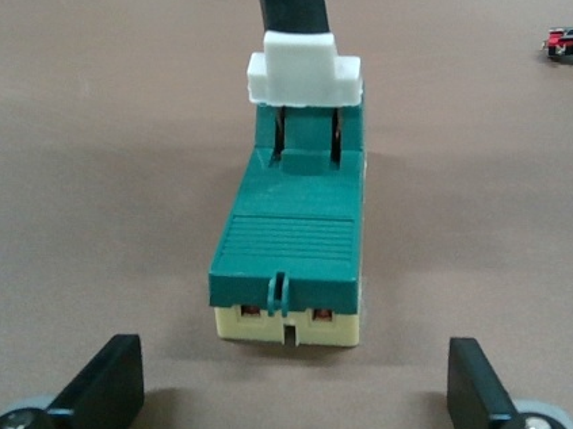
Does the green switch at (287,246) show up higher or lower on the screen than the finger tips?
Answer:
Higher.
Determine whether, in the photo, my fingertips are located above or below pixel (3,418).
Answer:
Above.
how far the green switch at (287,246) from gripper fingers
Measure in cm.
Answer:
4.0 cm.
